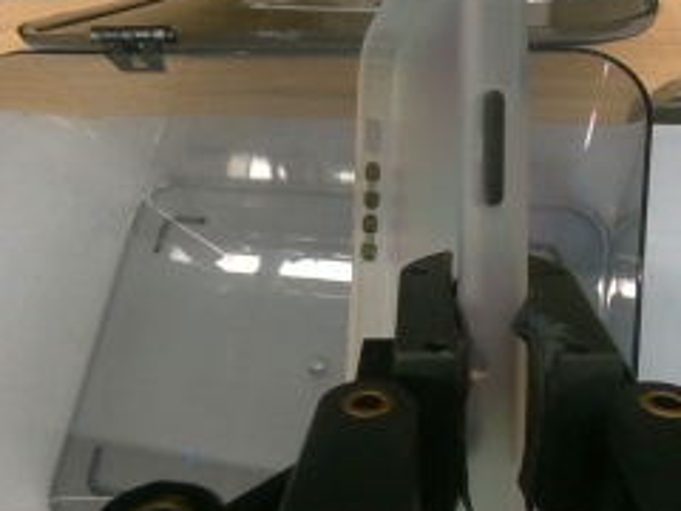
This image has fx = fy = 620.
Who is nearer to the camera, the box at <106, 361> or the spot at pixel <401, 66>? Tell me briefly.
The spot at pixel <401, 66>, I think.

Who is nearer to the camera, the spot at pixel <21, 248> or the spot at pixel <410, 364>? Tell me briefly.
The spot at pixel <410, 364>, I think.

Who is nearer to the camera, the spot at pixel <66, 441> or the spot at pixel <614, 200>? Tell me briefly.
The spot at pixel <614, 200>, I think.

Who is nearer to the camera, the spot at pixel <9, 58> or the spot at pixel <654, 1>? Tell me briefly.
The spot at pixel <9, 58>, I think.

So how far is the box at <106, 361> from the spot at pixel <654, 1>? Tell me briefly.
Somewhere around 310 mm.

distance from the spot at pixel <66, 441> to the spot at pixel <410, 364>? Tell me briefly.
roughly 257 mm

